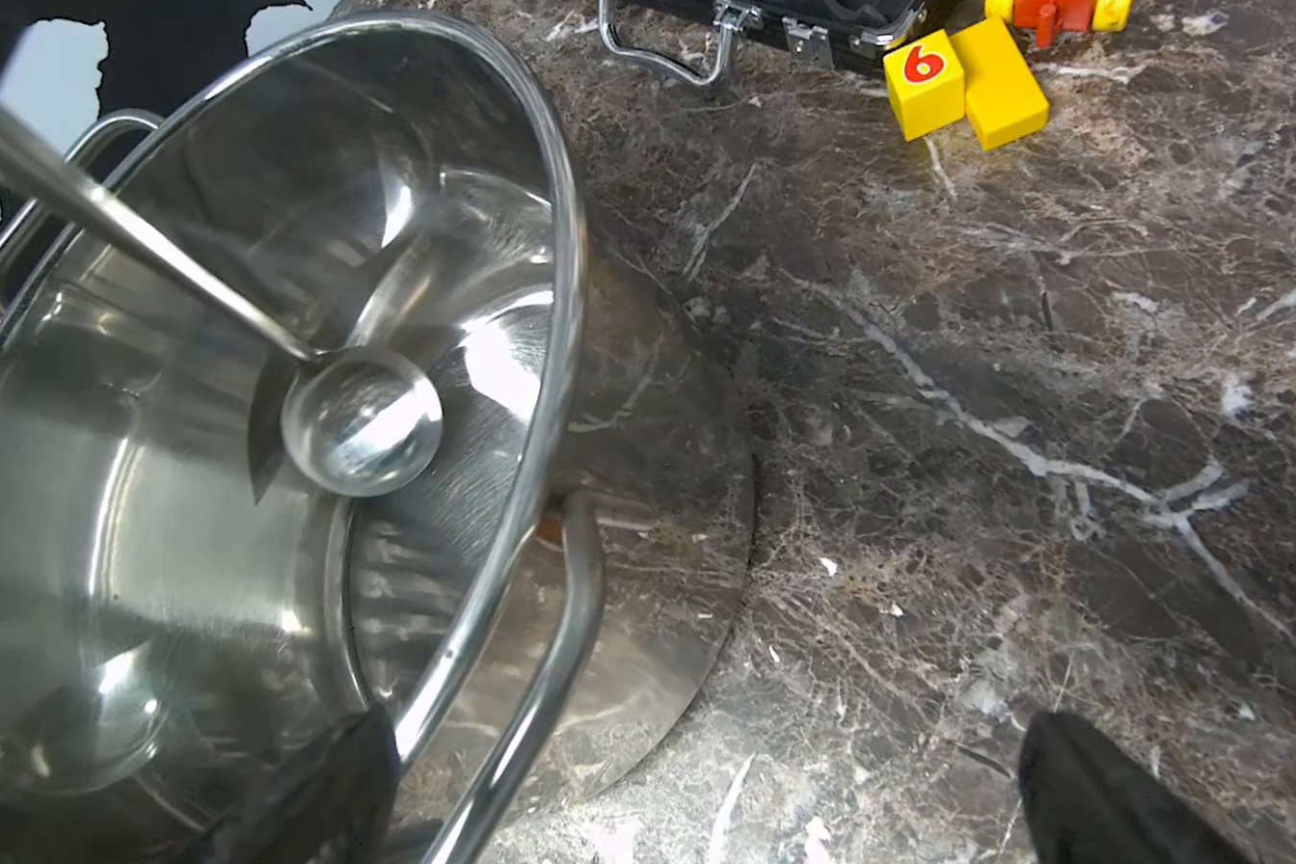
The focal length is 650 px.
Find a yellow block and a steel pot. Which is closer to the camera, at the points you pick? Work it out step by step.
Yellow block: pixel (1008, 108), depth ≈ 29.3 cm
Steel pot: pixel (146, 610), depth ≈ 26.5 cm
Comparison: 26.5 < 29.3
Closer to the camera: steel pot
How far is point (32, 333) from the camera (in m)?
0.243
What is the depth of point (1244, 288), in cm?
24.9
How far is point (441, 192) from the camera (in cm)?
27.4
